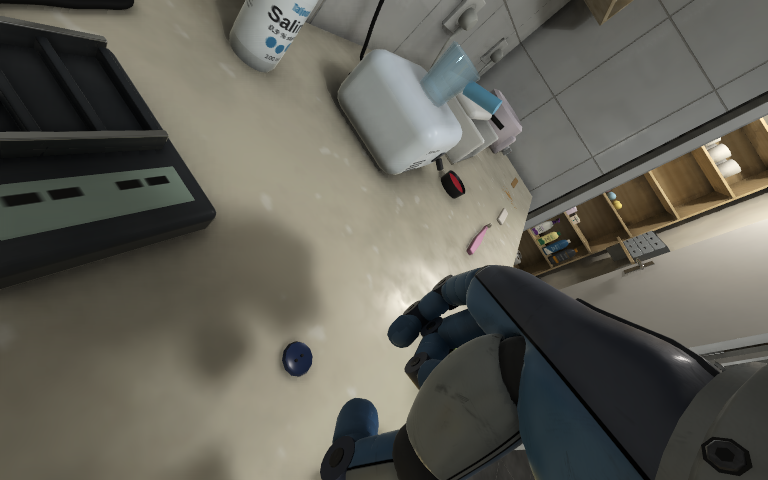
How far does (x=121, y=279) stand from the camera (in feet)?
0.469

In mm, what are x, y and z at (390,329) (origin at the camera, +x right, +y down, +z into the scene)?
(3, 45, 153)

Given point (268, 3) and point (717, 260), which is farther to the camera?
point (717, 260)

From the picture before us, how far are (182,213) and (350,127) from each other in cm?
25.7

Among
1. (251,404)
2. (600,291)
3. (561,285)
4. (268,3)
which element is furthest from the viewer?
(561,285)

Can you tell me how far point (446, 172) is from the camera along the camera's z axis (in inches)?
22.01

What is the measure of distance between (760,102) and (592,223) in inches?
87.18

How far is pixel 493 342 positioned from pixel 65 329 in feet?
0.538

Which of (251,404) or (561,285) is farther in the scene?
(561,285)

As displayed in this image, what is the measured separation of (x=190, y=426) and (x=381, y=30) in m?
0.613

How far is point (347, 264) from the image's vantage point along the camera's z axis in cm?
25.8

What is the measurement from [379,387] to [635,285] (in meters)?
2.040

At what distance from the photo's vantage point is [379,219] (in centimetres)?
32.6

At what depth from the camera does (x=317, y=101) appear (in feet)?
1.128

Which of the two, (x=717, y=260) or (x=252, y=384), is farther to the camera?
(x=717, y=260)

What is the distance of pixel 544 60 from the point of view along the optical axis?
1047mm

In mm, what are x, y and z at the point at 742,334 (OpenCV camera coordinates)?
(1339, 353, 1127)

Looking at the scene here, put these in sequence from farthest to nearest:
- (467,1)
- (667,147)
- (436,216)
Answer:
(667,147), (467,1), (436,216)

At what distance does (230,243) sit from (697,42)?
1.341 meters

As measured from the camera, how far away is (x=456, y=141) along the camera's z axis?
16.61 inches

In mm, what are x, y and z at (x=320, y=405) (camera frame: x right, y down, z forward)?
(-39, 101, 185)

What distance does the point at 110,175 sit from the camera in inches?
5.54

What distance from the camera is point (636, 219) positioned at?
106.96 inches
